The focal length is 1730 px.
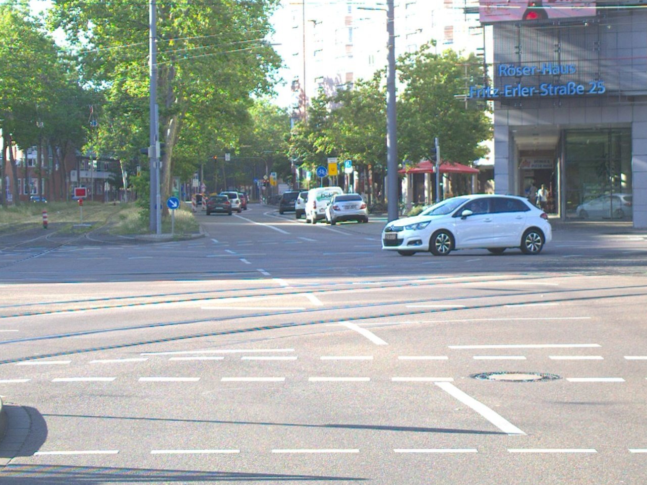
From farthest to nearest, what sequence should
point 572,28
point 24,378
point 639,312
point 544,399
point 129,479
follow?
1. point 572,28
2. point 639,312
3. point 24,378
4. point 544,399
5. point 129,479

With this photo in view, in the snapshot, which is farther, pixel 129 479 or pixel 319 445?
pixel 319 445

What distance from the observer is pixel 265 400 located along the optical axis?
12.9 meters

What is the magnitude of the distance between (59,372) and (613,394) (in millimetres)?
4977

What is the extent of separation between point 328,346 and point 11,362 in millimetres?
3194

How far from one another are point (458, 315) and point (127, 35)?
46.6 meters

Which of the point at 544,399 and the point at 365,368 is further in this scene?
the point at 365,368

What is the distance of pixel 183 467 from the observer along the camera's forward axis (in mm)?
9815

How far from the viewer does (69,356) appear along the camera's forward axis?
16.9m

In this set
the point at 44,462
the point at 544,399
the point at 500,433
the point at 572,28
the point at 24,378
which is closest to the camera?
the point at 44,462

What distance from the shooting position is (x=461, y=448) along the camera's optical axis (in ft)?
34.6

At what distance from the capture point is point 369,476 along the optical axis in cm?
945

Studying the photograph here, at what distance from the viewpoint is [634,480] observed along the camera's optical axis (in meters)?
9.41

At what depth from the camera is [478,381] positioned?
46.9 ft

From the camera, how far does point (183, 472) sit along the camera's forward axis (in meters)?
9.66

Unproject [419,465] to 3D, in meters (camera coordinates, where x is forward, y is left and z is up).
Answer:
(9.92, -0.55, -1.27)

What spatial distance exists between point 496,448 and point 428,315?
11.3 meters

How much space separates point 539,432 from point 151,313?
11.5 m

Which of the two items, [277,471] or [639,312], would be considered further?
[639,312]

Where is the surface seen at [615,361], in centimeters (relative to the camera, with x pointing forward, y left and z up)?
(1589, -268, -108)

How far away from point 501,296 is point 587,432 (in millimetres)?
14445

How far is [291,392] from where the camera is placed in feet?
44.2

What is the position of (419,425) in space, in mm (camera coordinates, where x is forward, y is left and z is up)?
(11558, -641, -1214)
